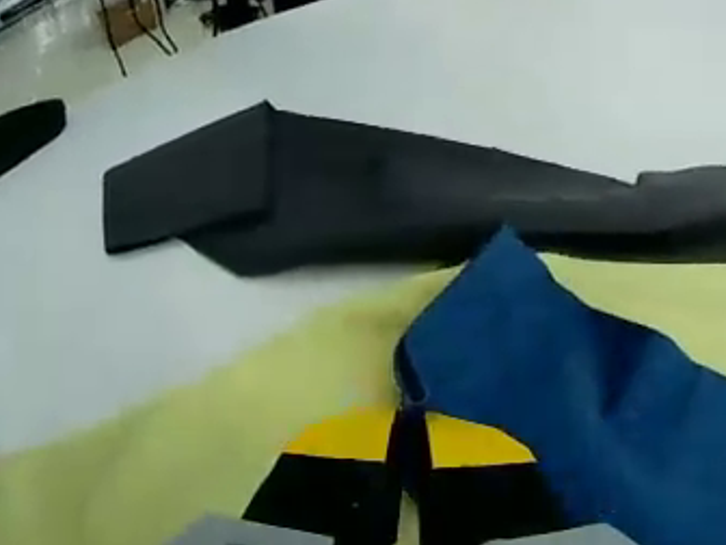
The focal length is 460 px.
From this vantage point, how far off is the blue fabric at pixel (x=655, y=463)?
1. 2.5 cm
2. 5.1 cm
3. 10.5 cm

3. 10.5 cm

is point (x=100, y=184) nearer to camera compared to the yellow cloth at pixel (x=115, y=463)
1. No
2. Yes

1. No

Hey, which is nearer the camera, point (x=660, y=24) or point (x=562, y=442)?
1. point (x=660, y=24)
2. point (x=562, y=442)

2. point (x=562, y=442)

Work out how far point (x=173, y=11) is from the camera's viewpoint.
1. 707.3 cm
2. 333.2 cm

2. 333.2 cm

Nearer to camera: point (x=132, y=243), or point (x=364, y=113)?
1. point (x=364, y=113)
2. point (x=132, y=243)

2. point (x=132, y=243)

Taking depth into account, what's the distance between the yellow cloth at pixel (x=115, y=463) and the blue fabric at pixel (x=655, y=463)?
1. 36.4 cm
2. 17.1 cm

2. 17.1 cm

